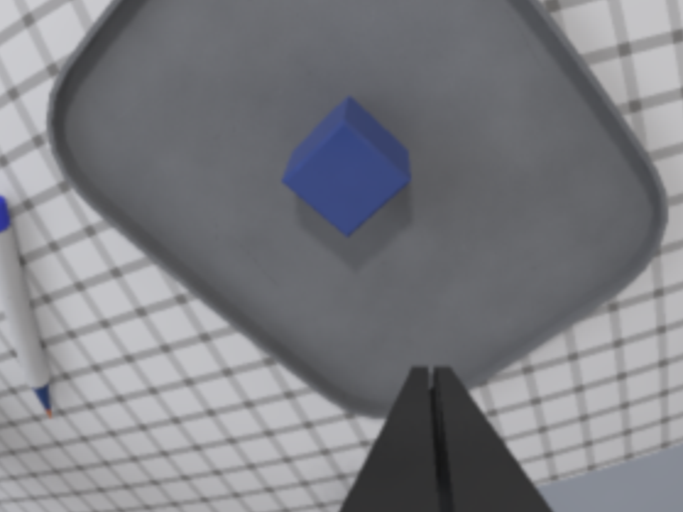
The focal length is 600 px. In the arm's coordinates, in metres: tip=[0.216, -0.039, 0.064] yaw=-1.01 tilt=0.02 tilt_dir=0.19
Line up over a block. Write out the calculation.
Block: pixel (348, 167)
Going straight down, the gripper lands at: (411, 181)
Error right in the picture ≈ -0.022 m
Error up in the picture ≈ 0.018 m
Picture right, in the arm's axes = (cos(yaw), sin(yaw)) = (cos(-1.01), sin(-1.01)) = (0.532, -0.847)
Picture up, in the arm's axes = (-sin(yaw), cos(yaw)) = (0.847, 0.532)
Move = error right · picture right + error up · picture up = -0.022 · (0.532, -0.847) + 0.018 · (0.847, 0.532) = (0.004, 0.028) m
Goal = tip + move = (0.216, -0.039) + (0.004, 0.028) = (0.220, -0.011) m
Length of the move = √(0.004² + 0.028²) = 0.028 m
Lined up before moving (within 0.02 m)? 0.028 ≥ 0.02, so no
